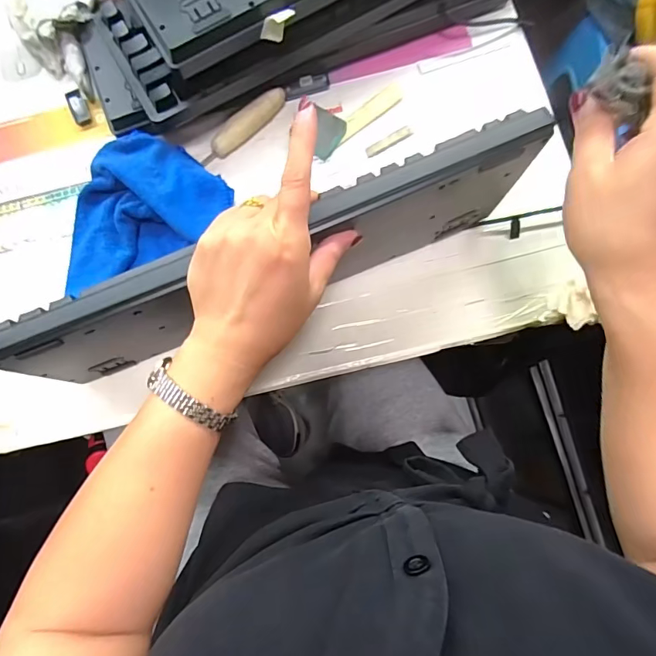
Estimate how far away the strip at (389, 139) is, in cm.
46.2
